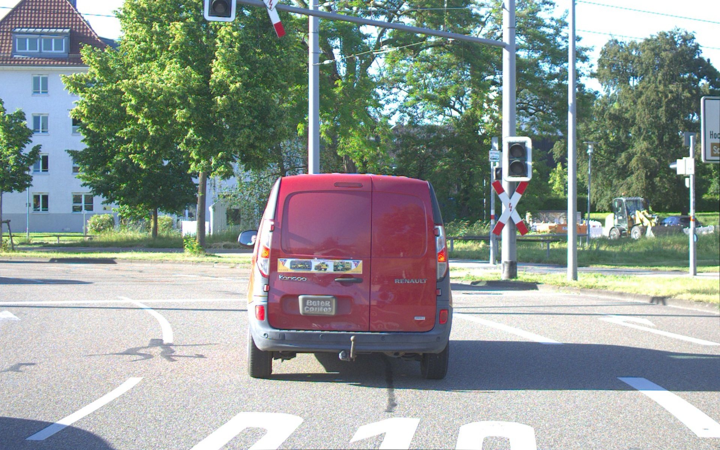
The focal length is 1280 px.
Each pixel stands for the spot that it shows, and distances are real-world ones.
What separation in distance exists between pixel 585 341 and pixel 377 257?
5.46 meters

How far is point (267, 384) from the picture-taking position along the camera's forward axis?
10.7 metres

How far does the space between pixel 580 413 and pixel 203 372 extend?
3661 millimetres

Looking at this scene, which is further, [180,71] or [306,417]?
[180,71]

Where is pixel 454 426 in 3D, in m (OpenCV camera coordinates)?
(0.67, 1.42, 8.90)

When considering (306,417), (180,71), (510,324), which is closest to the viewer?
(306,417)

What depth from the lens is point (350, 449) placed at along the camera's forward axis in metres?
8.10

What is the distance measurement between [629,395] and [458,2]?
3648 centimetres

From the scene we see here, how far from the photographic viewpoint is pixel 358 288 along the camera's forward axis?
405 inches

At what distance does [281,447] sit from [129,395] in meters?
2.40

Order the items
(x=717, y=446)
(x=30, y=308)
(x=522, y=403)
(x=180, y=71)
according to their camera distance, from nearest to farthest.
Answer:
(x=717, y=446), (x=522, y=403), (x=30, y=308), (x=180, y=71)

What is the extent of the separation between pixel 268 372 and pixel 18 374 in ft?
7.77

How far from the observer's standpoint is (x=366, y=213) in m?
10.3

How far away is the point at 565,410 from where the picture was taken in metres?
9.72

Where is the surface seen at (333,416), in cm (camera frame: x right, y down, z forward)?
(-17, 141, 927)

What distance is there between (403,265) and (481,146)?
1883 inches

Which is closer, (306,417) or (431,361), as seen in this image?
(306,417)

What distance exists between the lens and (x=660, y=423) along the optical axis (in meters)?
9.20

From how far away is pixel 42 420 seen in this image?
886 cm

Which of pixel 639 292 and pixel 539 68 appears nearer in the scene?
pixel 639 292

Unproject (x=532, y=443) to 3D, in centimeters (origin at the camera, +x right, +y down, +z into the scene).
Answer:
(113, 143, 829)

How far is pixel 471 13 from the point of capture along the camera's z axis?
46153 millimetres

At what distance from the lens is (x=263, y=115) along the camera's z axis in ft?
130
